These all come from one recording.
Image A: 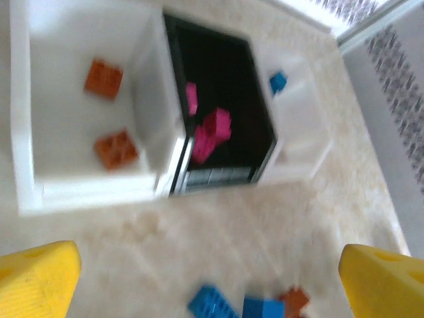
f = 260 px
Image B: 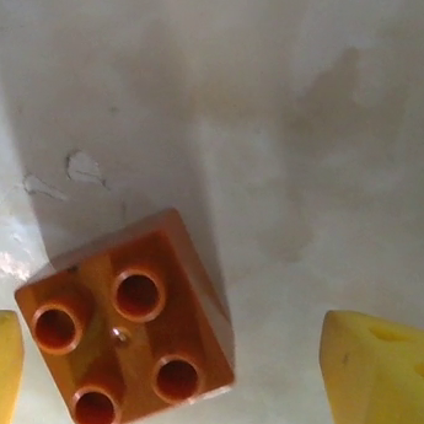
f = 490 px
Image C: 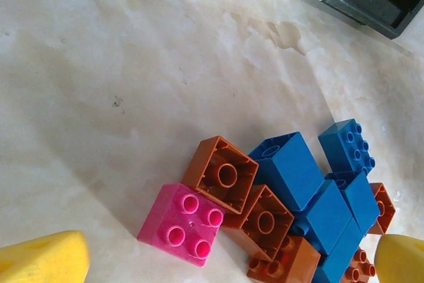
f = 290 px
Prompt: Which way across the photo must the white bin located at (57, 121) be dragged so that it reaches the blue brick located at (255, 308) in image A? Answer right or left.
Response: right

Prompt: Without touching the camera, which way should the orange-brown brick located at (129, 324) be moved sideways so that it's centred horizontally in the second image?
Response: right

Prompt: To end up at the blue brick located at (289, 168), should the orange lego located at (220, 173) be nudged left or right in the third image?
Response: right

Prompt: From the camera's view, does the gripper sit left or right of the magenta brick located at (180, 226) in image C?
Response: right

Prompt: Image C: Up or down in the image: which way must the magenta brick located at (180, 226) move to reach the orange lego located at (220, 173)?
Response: up

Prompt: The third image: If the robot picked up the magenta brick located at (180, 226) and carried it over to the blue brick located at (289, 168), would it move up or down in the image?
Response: up

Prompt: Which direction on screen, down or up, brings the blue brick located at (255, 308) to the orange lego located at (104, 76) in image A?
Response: up

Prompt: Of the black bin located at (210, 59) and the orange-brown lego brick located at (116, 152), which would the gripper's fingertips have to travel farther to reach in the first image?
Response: black bin

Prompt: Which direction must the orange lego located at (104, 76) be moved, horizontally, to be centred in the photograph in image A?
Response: right

